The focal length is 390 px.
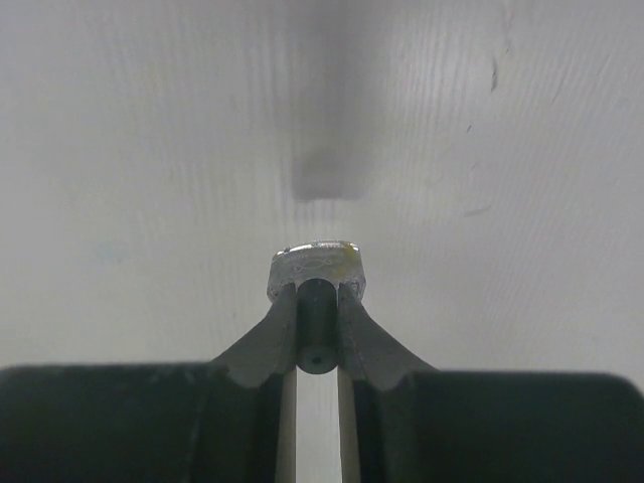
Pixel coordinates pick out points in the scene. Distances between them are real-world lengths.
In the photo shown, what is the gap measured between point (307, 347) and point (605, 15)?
0.573ft

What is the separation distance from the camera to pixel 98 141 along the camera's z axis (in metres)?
0.192

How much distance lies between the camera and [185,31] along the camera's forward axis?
0.164 metres

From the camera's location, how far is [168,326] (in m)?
0.262

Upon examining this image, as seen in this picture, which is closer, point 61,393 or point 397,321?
point 61,393

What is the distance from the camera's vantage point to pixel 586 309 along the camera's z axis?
9.54 inches

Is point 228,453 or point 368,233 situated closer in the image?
point 228,453

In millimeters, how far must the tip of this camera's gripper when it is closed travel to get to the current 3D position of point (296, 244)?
76

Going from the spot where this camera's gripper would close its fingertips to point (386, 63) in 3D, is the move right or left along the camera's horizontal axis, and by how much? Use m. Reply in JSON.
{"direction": "right", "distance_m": 0.029}

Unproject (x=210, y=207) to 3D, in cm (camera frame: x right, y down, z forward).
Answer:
(-6.0, -2.1, 21.1)

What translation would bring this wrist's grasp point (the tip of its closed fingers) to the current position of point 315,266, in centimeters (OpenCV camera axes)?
(-0.2, -1.0, 1.0)

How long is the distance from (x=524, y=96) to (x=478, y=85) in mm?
22

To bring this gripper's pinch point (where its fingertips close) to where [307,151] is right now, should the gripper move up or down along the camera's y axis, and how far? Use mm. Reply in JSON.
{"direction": "up", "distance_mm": 64}

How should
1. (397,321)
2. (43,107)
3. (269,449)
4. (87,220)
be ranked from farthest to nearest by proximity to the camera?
(397,321)
(87,220)
(43,107)
(269,449)

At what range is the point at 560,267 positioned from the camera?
22.5 centimetres

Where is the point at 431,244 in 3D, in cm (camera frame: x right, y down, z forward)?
(6.0, -0.2, 21.9)

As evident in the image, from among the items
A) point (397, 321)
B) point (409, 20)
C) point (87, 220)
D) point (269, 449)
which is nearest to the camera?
point (269, 449)

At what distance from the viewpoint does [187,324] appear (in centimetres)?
26.0

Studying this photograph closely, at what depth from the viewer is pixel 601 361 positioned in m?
0.268

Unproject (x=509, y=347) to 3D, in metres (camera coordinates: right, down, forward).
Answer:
(0.126, 0.068, 0.263)

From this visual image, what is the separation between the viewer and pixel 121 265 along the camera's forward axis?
0.234 m

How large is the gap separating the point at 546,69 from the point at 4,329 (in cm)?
36.0

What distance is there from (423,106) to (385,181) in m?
0.040

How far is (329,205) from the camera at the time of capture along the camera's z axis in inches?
8.18

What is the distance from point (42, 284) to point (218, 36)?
0.192m

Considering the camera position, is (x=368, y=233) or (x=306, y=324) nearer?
(x=306, y=324)

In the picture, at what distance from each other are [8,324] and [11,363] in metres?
0.045
